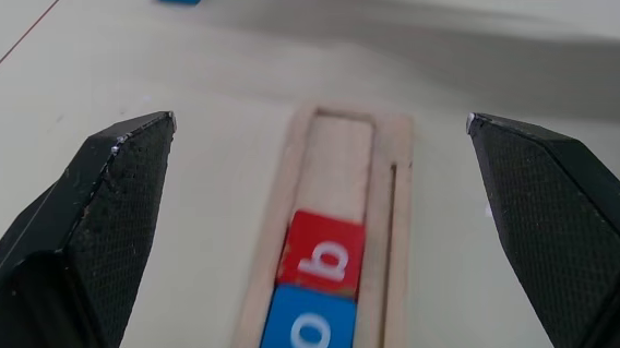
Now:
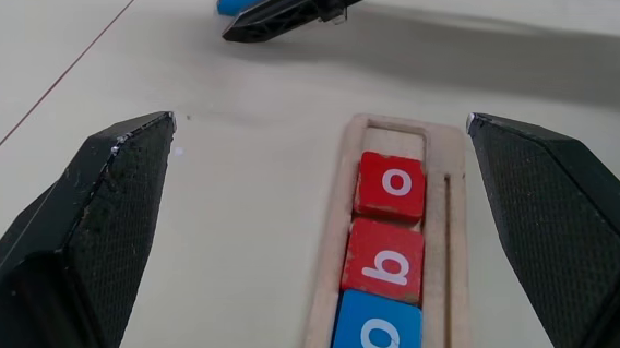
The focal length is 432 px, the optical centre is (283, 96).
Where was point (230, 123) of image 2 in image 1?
hidden
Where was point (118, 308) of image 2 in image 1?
on the gripper
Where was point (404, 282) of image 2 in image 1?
[341, 275]
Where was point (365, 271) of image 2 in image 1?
[301, 265]
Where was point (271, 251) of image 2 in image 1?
[205, 249]
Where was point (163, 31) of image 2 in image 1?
[99, 20]
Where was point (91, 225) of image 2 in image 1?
on the gripper
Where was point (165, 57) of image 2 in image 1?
[100, 48]
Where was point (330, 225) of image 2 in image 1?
[267, 218]
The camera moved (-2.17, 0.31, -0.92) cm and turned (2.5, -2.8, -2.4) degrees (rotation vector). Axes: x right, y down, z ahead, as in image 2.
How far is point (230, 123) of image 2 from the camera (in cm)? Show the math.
Match in image 1: hidden, so can't triangulate
Estimated depth ≈ 23.9 cm
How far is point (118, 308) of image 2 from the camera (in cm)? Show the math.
Match in image 1: it moves with the camera, so can't triangulate
Estimated depth ≈ 7.1 cm
